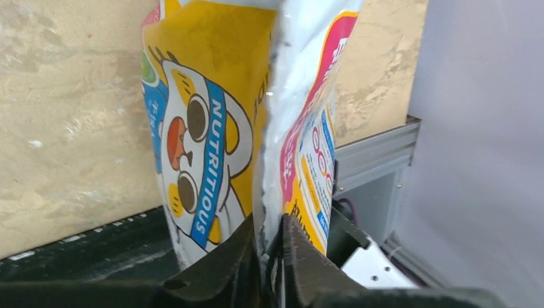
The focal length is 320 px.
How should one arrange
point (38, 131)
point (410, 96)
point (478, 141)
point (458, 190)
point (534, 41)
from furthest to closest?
point (410, 96)
point (458, 190)
point (478, 141)
point (534, 41)
point (38, 131)

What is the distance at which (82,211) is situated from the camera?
1.139 ft

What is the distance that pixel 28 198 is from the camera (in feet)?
1.036

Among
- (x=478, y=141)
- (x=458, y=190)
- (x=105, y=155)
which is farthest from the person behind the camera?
(x=458, y=190)

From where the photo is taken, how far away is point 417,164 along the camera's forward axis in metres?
0.606

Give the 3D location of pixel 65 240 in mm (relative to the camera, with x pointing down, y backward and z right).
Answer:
(92, -348, -217)

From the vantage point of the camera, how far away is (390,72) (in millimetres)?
500

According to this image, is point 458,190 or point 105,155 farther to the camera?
point 458,190

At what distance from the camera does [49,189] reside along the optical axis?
0.322m

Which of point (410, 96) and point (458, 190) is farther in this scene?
point (410, 96)

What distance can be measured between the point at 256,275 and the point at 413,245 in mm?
656

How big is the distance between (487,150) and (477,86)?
9.9 centimetres

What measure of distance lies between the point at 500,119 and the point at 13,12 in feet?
1.841

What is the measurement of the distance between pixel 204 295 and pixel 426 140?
591mm

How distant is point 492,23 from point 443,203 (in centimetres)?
30.7

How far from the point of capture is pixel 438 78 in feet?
1.710

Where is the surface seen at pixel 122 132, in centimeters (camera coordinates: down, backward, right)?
(-2.2, -33.5, -15.0)

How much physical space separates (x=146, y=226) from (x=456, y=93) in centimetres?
49.0

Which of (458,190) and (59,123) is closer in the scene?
(59,123)

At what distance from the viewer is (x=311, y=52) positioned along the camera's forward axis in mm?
125

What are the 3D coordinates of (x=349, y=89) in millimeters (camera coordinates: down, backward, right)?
(-93, -471, 113)

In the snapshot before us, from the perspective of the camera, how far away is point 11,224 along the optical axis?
0.317 m

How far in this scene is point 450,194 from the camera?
55.6 cm
